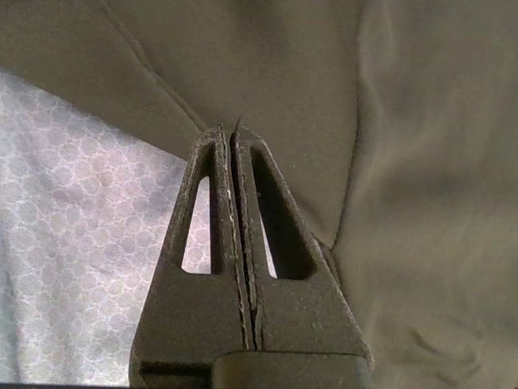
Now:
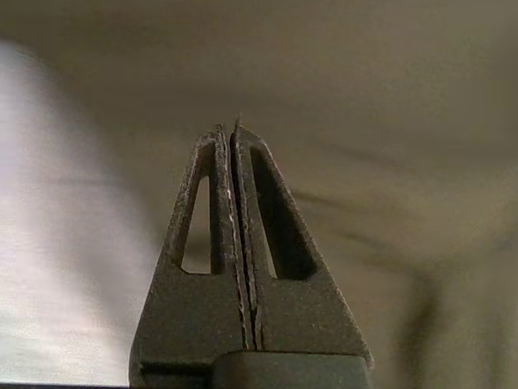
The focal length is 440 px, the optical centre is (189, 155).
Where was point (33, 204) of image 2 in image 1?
hidden
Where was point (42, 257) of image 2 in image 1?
hidden
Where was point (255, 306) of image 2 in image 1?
on the gripper
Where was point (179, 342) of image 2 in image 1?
on the gripper
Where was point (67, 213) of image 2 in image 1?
hidden
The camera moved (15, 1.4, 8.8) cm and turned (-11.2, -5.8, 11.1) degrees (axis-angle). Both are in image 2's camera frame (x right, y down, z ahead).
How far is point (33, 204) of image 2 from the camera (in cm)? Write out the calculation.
Same point in image 1: hidden, so can't triangulate
Depth ≈ 15.3 cm
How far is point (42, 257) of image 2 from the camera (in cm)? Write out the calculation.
Same point in image 1: hidden, so can't triangulate
Depth ≈ 16.0 cm
